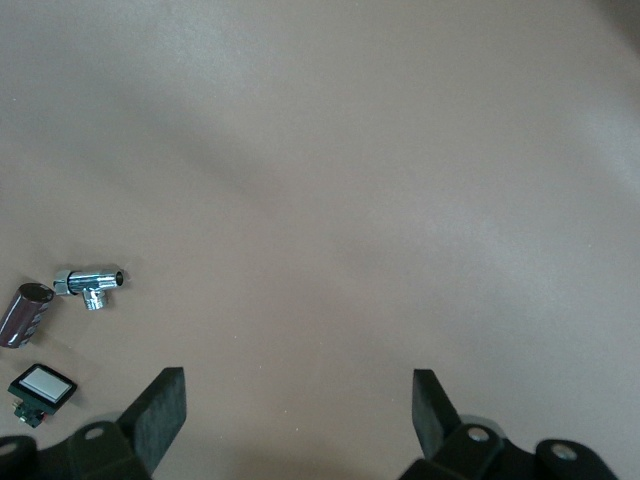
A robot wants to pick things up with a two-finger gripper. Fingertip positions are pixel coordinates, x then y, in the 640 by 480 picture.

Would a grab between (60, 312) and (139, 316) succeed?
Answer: No

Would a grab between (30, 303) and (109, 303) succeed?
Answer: No

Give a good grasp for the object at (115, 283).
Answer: [[91, 258], [99, 314]]

